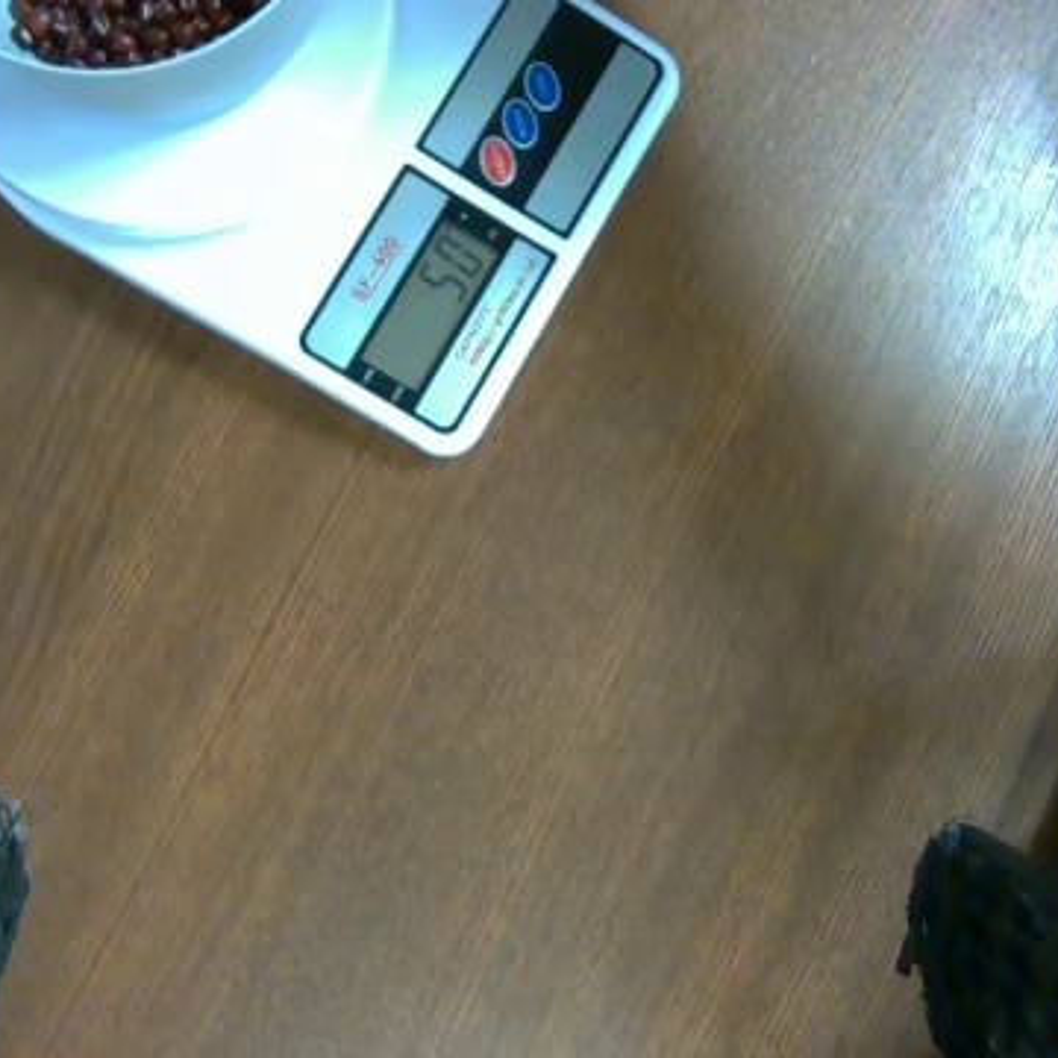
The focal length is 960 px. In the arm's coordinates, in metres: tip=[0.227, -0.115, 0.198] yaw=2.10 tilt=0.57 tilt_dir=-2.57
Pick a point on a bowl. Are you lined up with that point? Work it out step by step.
Bowl: at (192, 86)
Where the gripper would land: (499, 711)
Offset right in the image ≈ -0.081 m
Offset up in the image ≈ 0.167 m
Image right, in the arm's axes = (cos(yaw), sin(yaw)) = (cos(2.10), sin(2.10)) = (-0.505, 0.863)
Image up, in the arm's axes = (-sin(yaw), cos(yaw)) = (-0.863, -0.505)
Move = offset right * image right + offset up * image up = -0.081 * (-0.505, 0.863) + 0.167 * (-0.863, -0.505) = (-0.103, -0.154) m
Goal = tip + move = (0.227, -0.115) + (-0.103, -0.154) = (0.124, -0.269) m
Length of the move = sqrt((-0.103)^2 + (-0.154)^2) = 0.185 m
Lined up (within 0.02 m)? 0.185 >= 0.02, so no
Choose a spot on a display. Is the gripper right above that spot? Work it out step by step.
Display: at (459, 260)
Where the gripper would land: (499, 711)
Offset right in the image ≈ -0.013 m
Offset up in the image ≈ 0.141 m
Image right, in the arm's axes = (cos(yaw), sin(yaw)) = (cos(2.10), sin(2.10)) = (-0.505, 0.863)
Image up, in the arm's axes = (-sin(yaw), cos(yaw)) = (-0.863, -0.505)
Move = offset right * image right + offset up * image up = -0.013 * (-0.505, 0.863) + 0.141 * (-0.863, -0.505) = (-0.115, -0.082) m
Goal = tip + move = (0.227, -0.115) + (-0.115, -0.082) = (0.112, -0.197) m
Length of the move = sqrt((-0.115)^2 + (-0.082)^2) = 0.141 m
Lined up (within 0.02 m)? 0.141 >= 0.02, so no
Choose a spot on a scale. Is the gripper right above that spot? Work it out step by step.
Scale: at (360, 221)
Where the gripper would land: (499, 711)
Offset right in the image ≈ -0.044 m
Offset up in the image ≈ 0.151 m
Image right, in the arm's axes = (cos(yaw), sin(yaw)) = (cos(2.10), sin(2.10)) = (-0.505, 0.863)
Image up, in the arm's axes = (-sin(yaw), cos(yaw)) = (-0.863, -0.505)
Move = offset right * image right + offset up * image up = -0.044 * (-0.505, 0.863) + 0.151 * (-0.863, -0.505) = (-0.108, -0.114) m
Goal = tip + move = (0.227, -0.115) + (-0.108, -0.114) = (0.119, -0.229) m
Length of the move = sqrt((-0.108)^2 + (-0.114)^2) = 0.157 m
Lined up (within 0.02 m)? 0.157 >= 0.02, so no
